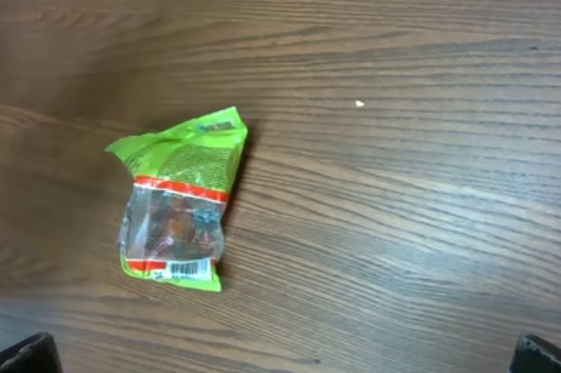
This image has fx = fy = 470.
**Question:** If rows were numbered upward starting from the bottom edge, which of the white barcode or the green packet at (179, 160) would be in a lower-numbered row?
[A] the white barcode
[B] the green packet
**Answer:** A

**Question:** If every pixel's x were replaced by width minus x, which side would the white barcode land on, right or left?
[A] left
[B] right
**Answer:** B

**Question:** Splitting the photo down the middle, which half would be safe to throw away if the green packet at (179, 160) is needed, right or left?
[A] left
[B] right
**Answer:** B

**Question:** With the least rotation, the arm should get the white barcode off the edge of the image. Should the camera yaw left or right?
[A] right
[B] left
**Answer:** A

